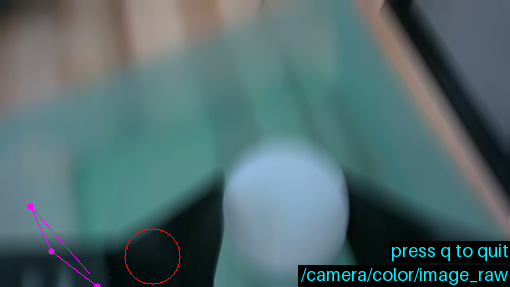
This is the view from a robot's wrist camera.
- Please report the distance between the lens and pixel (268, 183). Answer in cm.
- 9.2 centimetres
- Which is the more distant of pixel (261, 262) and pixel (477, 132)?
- pixel (477, 132)
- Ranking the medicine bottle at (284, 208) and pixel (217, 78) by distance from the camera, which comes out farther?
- pixel (217, 78)
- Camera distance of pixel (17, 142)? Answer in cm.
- 24.4 centimetres
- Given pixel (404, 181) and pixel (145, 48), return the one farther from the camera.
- pixel (145, 48)
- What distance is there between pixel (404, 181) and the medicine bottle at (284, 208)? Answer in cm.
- 13.7 centimetres
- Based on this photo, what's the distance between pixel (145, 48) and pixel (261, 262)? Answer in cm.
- 24.3 centimetres
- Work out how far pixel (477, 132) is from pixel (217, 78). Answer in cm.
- 20.1 centimetres
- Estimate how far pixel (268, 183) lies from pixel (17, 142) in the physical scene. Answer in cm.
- 26.9 centimetres
